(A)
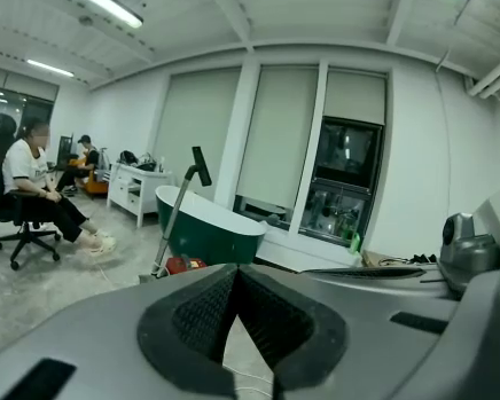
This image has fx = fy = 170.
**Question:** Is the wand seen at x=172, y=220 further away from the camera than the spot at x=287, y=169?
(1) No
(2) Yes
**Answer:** (1) No

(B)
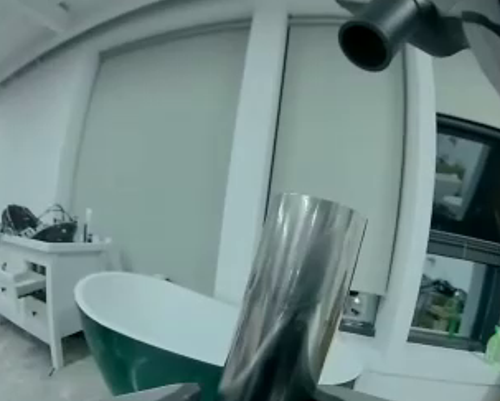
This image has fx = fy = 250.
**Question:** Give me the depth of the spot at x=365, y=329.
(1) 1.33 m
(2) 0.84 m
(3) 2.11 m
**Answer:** (1) 1.33 m

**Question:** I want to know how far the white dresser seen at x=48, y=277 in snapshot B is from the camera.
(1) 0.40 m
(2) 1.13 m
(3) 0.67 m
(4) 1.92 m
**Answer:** (2) 1.13 m

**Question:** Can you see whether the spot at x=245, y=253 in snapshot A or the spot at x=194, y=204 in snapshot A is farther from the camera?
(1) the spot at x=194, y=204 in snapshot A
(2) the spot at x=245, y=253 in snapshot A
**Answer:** (1) the spot at x=194, y=204 in snapshot A

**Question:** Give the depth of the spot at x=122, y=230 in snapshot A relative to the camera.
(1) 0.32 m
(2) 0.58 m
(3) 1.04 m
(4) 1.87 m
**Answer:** (4) 1.87 m

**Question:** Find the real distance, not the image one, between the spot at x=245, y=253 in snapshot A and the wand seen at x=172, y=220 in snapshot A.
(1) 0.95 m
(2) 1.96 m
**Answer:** (1) 0.95 m

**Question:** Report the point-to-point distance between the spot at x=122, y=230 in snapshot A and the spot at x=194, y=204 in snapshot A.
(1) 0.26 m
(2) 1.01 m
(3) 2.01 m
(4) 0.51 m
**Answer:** (2) 1.01 m

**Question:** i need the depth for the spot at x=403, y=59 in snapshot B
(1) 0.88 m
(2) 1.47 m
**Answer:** (2) 1.47 m

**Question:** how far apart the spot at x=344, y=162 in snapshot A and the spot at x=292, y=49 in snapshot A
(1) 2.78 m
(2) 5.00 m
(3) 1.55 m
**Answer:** (3) 1.55 m

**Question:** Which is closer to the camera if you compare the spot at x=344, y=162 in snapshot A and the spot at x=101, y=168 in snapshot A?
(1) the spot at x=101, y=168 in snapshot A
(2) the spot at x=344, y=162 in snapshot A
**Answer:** (2) the spot at x=344, y=162 in snapshot A

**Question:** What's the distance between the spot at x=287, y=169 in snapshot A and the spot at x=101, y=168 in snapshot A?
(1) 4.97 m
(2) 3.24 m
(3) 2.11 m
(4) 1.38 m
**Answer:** (2) 3.24 m

